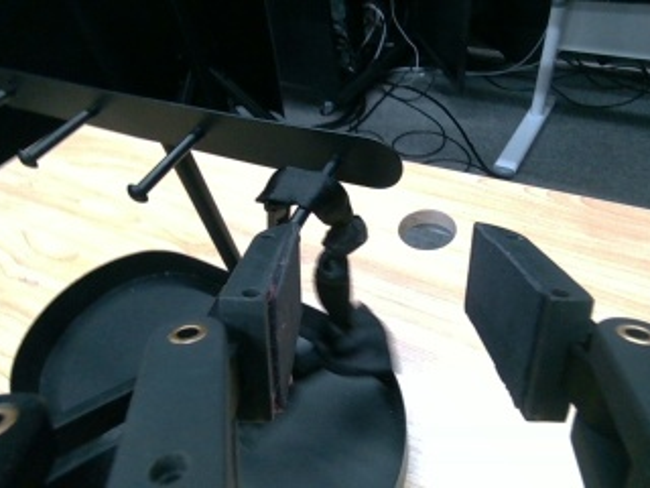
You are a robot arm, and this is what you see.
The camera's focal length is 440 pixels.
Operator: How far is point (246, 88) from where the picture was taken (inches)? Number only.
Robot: 63.2
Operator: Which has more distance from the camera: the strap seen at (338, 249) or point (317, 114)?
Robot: point (317, 114)
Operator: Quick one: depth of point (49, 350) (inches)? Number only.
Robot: 14.0
